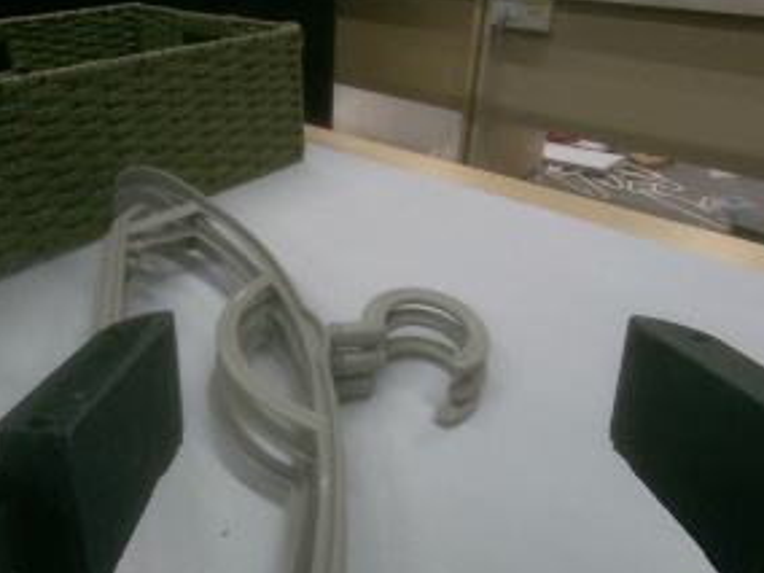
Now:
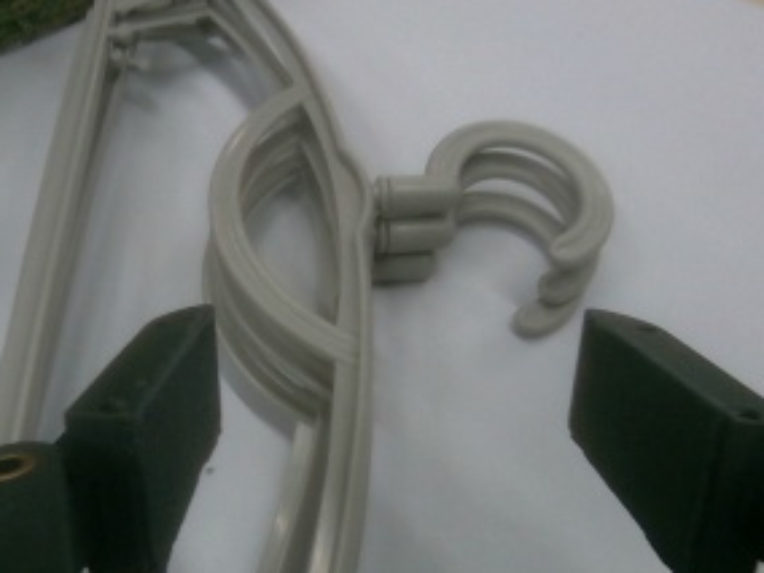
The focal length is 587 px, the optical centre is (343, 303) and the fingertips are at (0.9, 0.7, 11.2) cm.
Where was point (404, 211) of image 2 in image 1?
[351, 345]
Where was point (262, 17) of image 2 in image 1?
[236, 233]
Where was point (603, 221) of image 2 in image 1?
[484, 343]
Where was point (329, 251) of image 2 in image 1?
[300, 378]
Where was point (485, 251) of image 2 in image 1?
[408, 376]
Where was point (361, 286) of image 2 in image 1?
[329, 389]
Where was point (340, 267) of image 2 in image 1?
[312, 378]
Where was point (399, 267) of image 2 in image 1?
[350, 387]
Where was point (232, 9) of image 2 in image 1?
[212, 230]
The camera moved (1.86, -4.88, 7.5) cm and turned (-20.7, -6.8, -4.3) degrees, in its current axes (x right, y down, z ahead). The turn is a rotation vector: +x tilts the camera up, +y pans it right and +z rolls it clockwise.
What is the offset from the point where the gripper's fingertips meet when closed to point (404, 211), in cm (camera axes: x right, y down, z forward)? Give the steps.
In image 1: (351, 345)
Lens distortion: small
With the camera's turn undone = (351, 345) rotated by (20.7, 6.8, 4.3) degrees = (429, 131)
Disparity in y = 131 − 211 = -80 px
Pixels from centre = 131 − 303 = -172 px
Depth = (focal length × move down − pixels from centre × move ahead) / disparity = (587 × (-4.88) − (-172) × 7.5) / (-80) = (-2864.56 − (-1290)) / (-80) = -1574.56 / (-80) = 19.7 cm
Right of the camera = (x − centre x) × depth / focal length = (404 − 343) × 19.7 / 587 = 2.0 cm
Down from the camera = (y − centre y) × depth / focal length = (211 − 303) × 19.7 / 587 = -3.1 cm
Offset = (right, down, depth) − fingertips = (2.0, -3.1, 19.7) − (0.9, 0.7, 11.2) = (1.1, -3.8, 8.5) cm
Between the fingers? no
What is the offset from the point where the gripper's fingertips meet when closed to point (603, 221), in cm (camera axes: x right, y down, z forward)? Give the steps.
In image 1: (484, 343)
Lens distortion: small
With the camera's turn undone = (484, 343) rotated by (20.7, 6.8, 4.3) degrees = (573, 138)
Disparity in y = 138 − 221 = -83 px
Pixels from centre = 138 − 303 = -165 px
Depth = (focal length × move down − pixels from centre × move ahead) / disparity = (587 × (-4.88) − (-165) × 7.5) / (-83) = (-2864.56 − (-1237.5)) / (-83) = -1627.06 / (-83) = 19.6 cm
Right of the camera = (x − centre x) × depth / focal length = (603 − 343) × 19.6 / 587 = 8.7 cm
Down from the camera = (y − centre y) × depth / focal length = (221 − 303) × 19.6 / 587 = -2.7 cm
Offset = (right, down, depth) − fingertips = (8.7, -2.7, 19.6) − (0.9, 0.7, 11.2) = (7.8, -3.4, 8.4) cm
Between the fingers? no
